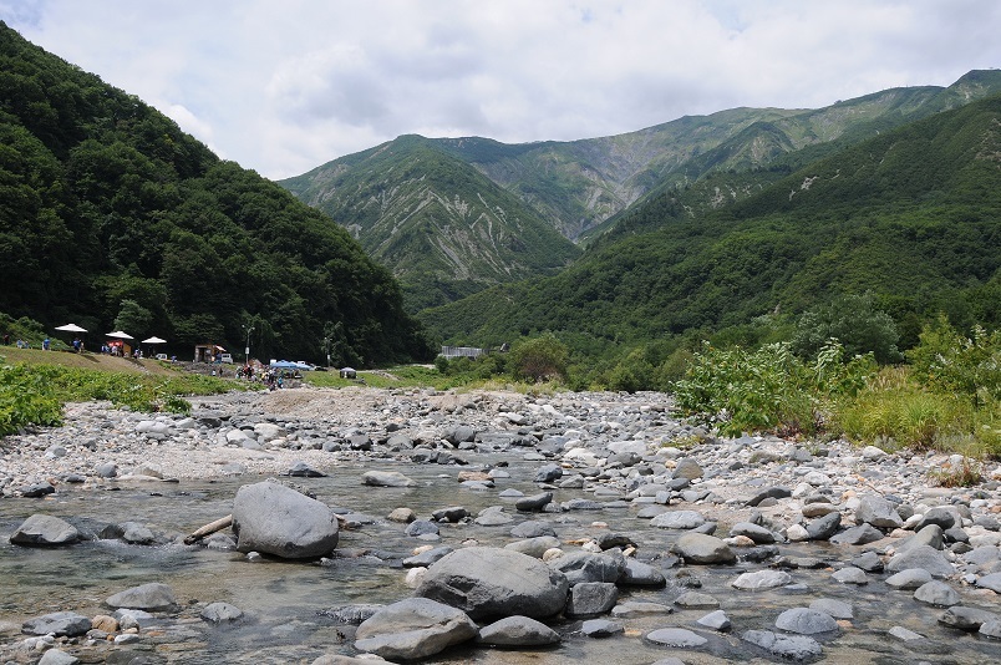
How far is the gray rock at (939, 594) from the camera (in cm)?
592.6
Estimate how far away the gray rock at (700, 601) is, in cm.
599.4
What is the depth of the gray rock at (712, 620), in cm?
540.6
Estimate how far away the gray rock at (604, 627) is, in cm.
534.4
